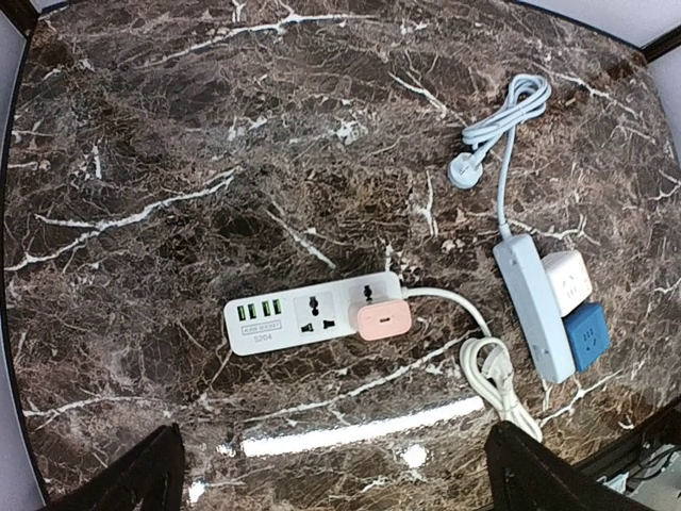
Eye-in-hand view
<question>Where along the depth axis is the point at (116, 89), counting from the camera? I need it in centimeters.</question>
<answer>The point at (116, 89) sits about 32.7 centimeters away.</answer>
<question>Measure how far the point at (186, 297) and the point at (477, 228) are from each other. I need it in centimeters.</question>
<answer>Roughly 31.0 centimeters.</answer>
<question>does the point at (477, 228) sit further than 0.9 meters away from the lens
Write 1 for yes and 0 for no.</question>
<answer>0</answer>
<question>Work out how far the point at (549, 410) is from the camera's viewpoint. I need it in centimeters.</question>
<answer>The depth is 38.1 centimeters.</answer>
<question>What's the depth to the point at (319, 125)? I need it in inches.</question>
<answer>Approximately 14.2 inches.</answer>
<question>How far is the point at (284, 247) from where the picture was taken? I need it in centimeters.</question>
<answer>It's roughly 34.5 centimeters from the lens.</answer>
